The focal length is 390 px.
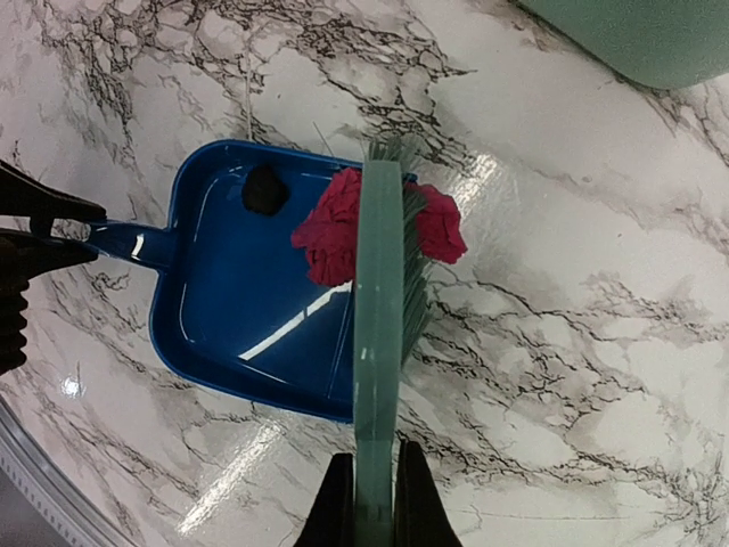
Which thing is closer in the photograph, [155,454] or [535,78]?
[535,78]

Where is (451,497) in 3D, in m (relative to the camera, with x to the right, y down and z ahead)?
(0.056, 0.133, 0.199)

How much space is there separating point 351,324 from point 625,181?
0.526ft

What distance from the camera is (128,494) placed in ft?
0.789

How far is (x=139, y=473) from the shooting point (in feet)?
0.768

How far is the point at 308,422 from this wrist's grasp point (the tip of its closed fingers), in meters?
0.120

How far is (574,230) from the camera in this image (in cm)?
17.3

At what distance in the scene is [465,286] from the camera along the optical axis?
0.184 m

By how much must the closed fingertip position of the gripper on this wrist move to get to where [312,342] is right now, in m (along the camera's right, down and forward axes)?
(-0.022, -0.016, 0.101)

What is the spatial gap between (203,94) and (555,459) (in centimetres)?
28.7

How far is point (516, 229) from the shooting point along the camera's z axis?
0.177m

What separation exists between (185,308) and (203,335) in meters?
0.017

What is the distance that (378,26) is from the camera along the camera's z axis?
175mm

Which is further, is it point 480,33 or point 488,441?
point 488,441

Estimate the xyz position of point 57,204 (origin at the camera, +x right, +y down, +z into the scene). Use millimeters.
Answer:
(-131, -29, 137)

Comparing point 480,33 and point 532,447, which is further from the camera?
point 532,447

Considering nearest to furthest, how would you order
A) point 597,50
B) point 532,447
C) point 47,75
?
point 597,50 < point 532,447 < point 47,75

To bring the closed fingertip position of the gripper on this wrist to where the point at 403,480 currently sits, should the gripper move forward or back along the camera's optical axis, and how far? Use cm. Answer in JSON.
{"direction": "back", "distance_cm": 2.2}

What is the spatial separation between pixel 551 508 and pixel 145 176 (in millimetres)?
318

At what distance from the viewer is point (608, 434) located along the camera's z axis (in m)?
0.181

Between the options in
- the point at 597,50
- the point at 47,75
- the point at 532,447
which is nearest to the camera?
the point at 597,50

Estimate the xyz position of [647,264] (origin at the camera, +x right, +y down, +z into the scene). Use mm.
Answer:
(154, -3, 168)

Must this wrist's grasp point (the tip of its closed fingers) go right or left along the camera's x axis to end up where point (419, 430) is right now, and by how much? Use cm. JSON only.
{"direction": "right", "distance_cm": 3.3}

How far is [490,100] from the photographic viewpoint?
172mm

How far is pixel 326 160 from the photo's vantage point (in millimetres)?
173

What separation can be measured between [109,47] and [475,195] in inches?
9.88

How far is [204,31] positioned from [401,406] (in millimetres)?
238
